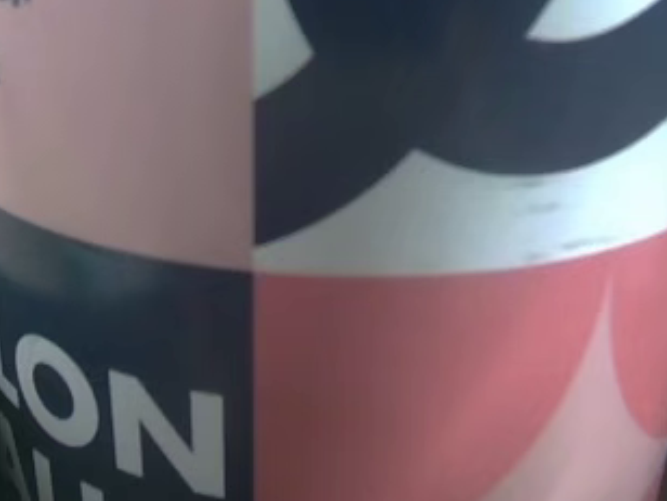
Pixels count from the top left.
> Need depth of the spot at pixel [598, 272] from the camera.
5.5 centimeters
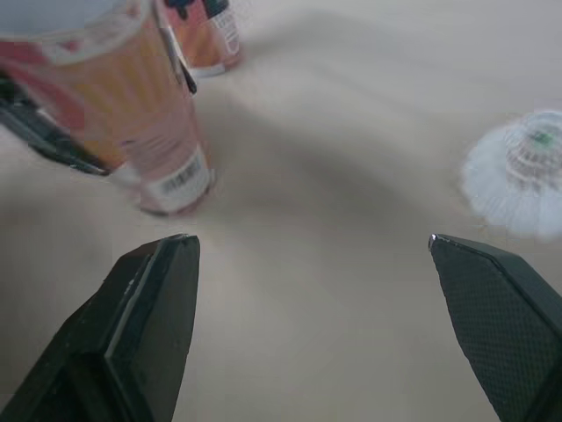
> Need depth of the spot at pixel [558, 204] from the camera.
16.2 centimeters
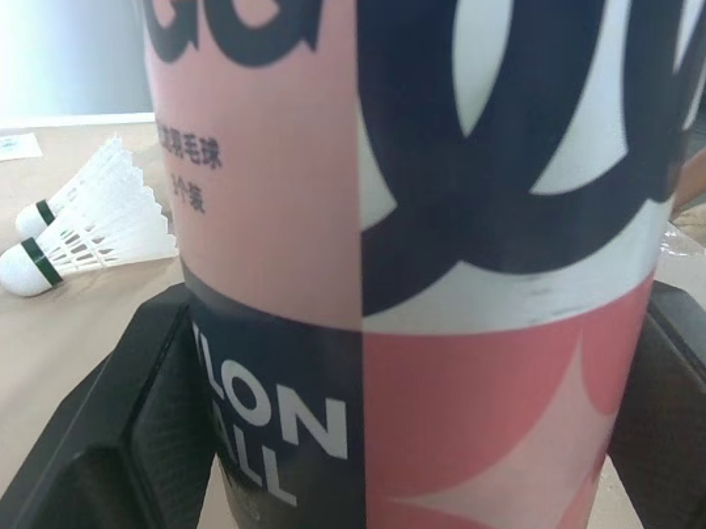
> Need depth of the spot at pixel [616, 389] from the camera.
6.1 centimeters
